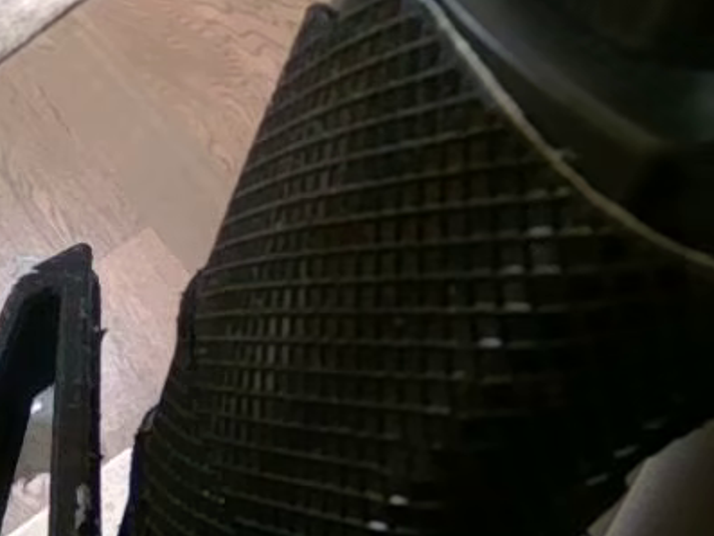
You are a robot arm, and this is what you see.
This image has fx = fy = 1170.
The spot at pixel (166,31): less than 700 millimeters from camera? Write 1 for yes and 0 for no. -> 0
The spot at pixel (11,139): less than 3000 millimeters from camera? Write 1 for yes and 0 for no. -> 1
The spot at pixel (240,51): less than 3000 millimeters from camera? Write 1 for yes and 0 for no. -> 1
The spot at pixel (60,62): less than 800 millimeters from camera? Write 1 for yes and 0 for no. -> 0
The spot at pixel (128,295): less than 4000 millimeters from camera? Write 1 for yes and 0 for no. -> 1
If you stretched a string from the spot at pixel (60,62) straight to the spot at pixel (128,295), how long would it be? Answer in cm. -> 46.4
